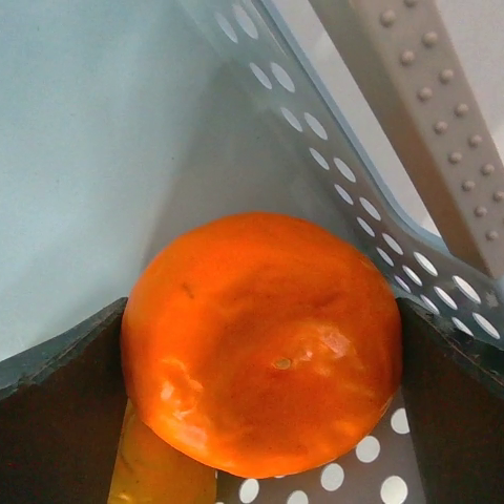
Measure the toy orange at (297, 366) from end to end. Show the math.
Real size: about 7.1 cm
Edges: (142, 275), (382, 416)
Size in the image = sqrt((382 - 142)^2 + (416 - 275)^2) = 278 px
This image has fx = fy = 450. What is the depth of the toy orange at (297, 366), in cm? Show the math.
Depth = focal length * real size / size in the image = 450 * 7.1 / 278 = 11.5 cm
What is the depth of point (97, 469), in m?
0.11
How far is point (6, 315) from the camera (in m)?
0.15
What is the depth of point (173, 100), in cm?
13.6
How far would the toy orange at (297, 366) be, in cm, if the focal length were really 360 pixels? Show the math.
Depth = focal length * real size / size in the image = 360 * 7.1 / 278 = 9.2 cm
